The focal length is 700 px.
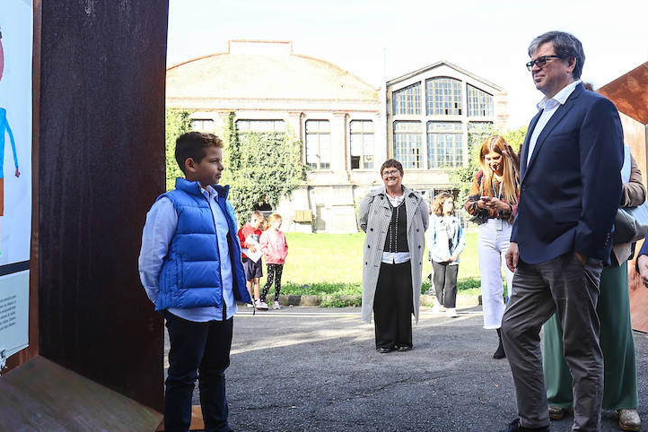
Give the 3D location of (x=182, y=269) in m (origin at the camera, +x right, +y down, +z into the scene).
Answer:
(-0.70, 0.27, 3.63)

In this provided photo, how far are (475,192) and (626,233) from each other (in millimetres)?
2182

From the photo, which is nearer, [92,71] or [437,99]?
[92,71]

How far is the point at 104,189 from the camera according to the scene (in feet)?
13.1

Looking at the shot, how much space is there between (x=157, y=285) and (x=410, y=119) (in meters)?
57.7

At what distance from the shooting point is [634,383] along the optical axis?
4.09 m

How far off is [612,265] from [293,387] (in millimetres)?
2755

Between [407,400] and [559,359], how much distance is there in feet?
3.69

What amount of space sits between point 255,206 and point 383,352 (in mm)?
9312

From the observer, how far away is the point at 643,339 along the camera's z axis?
273 inches

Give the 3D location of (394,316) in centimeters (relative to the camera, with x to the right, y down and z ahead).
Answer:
(72, 103, 709)

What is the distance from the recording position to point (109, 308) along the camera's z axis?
4019 mm

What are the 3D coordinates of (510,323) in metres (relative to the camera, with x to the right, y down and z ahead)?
(1.00, 0.58, 3.67)

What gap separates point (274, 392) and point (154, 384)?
132cm

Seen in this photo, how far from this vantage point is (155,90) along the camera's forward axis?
13.9ft

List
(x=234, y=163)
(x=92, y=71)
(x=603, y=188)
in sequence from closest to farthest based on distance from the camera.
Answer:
(x=603, y=188), (x=92, y=71), (x=234, y=163)

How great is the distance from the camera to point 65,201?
3.81m

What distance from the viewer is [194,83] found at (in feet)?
188

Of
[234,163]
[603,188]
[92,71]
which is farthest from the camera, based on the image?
[234,163]

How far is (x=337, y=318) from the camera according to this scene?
34.7ft

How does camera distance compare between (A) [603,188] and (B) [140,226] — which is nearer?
(A) [603,188]

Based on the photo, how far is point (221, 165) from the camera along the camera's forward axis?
402 cm

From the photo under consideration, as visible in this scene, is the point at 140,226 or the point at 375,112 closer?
the point at 140,226
